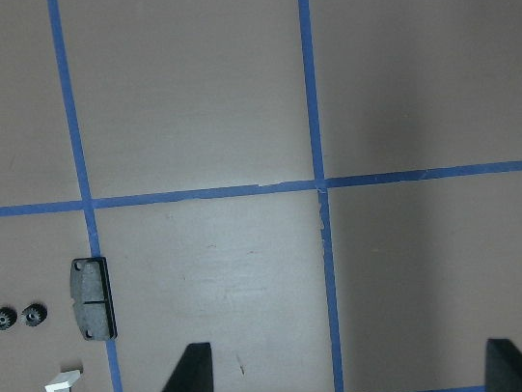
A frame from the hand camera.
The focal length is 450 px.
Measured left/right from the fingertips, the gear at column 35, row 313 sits 30.4 centimetres left.
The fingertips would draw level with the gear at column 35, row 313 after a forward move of 29.4 centimetres.
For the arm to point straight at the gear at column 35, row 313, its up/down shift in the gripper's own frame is 10.7 centimetres down.
